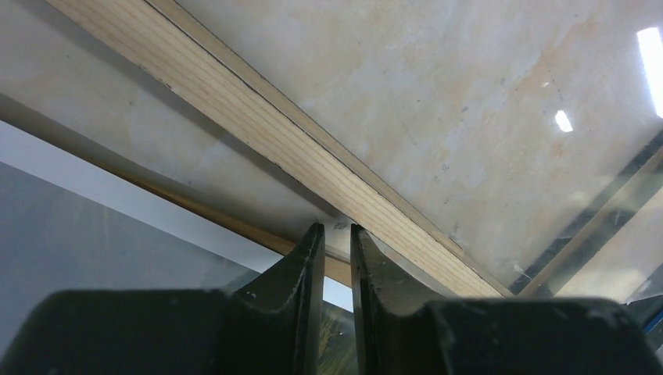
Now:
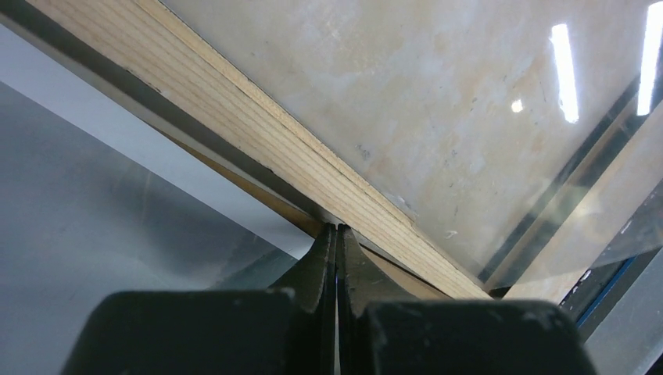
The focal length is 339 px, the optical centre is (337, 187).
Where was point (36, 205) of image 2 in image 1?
[9, 250]
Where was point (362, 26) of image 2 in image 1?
[312, 51]
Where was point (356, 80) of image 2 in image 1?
[313, 106]
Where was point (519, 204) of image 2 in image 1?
[539, 215]
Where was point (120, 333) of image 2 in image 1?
on the gripper
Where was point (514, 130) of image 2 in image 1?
[523, 137]
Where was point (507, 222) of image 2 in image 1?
[525, 234]
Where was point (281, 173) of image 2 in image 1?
moved
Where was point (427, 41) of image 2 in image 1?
[394, 54]
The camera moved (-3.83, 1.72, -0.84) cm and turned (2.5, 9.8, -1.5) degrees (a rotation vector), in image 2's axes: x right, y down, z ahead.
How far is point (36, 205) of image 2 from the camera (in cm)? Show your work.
Same point in image 1: (9, 250)
Lens distortion: small
Without the rotation = (9, 250) rotated by (-2.5, -9.8, 1.5) degrees = (-134, 270)
Disparity in x = -134 - 36 = -170 px
Pixels from centre = -134 - 337 = -471 px
Depth = (focal length · move right - pixels from centre · move ahead) / disparity = (339 · (-3.83) - (-471) · (-0.84)) / (-170) = (-1298.37 - 395.64) / (-170) = -1694.01 / (-170) = 10.0 cm
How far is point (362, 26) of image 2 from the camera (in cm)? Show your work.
Same point in image 1: (312, 51)
Lens distortion: small
Without the rotation = (312, 51) rotated by (-2.5, -9.8, 1.5) degrees = (257, 63)
Disparity in x = 257 - 362 = -105 px
Pixels from centre = 257 - 337 = -80 px
Depth = (focal length · move right - pixels from centre · move ahead) / disparity = (339 · (-3.83) - (-80) · (-0.84)) / (-105) = (-1298.37 - 67.2) / (-105) = -1365.57 / (-105) = 13.0 cm
